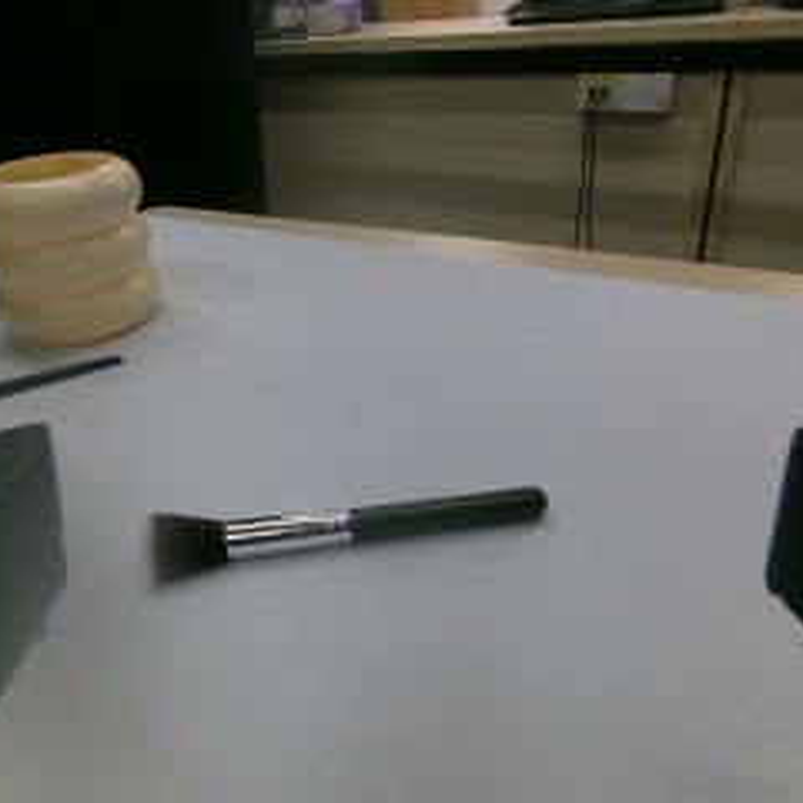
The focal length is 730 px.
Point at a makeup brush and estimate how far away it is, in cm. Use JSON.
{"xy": [199, 543], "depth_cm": 26.3}
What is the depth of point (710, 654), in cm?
21.6
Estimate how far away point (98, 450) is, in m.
0.34
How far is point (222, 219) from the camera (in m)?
0.74
